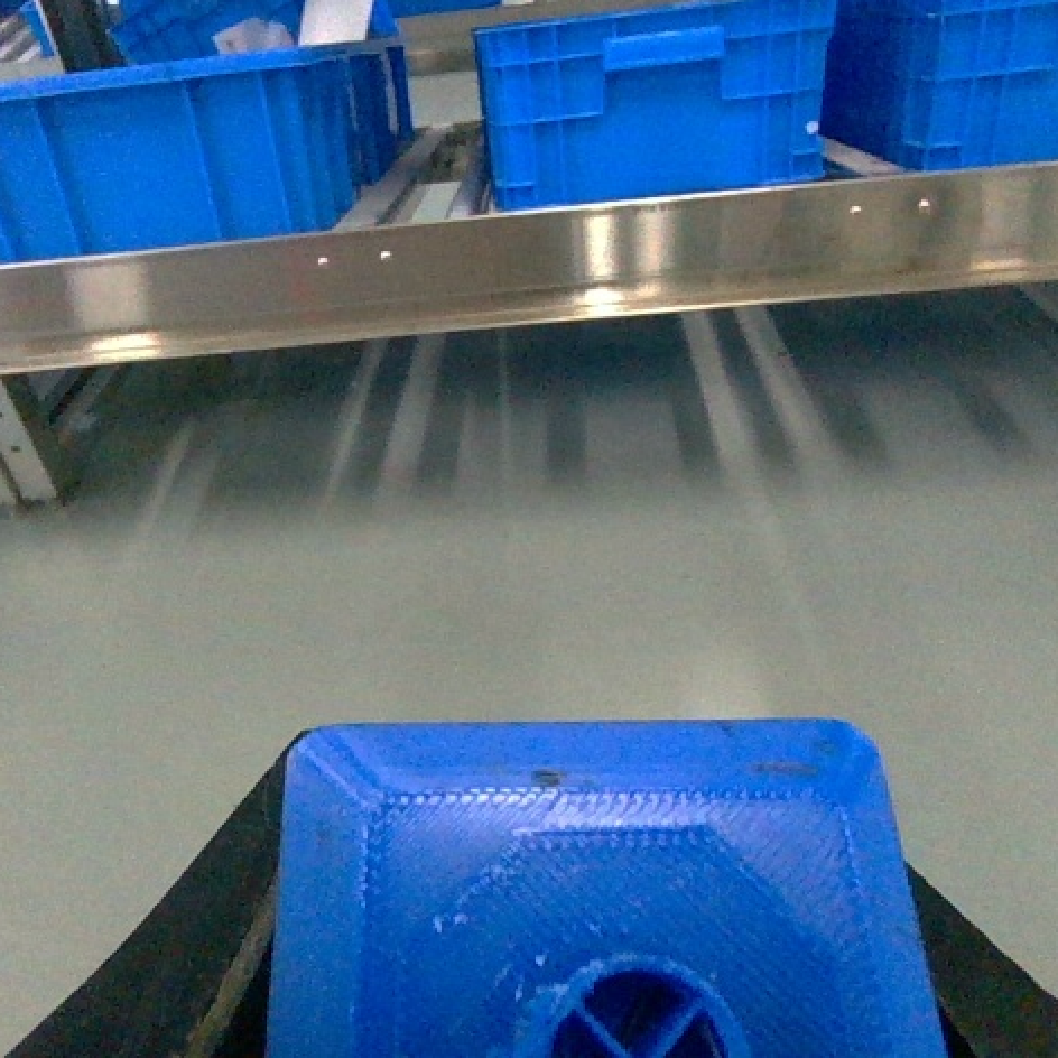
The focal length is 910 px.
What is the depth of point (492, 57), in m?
0.793
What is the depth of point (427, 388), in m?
1.358
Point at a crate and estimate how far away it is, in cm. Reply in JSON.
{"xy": [671, 99], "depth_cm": 82.9}
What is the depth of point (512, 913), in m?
0.061
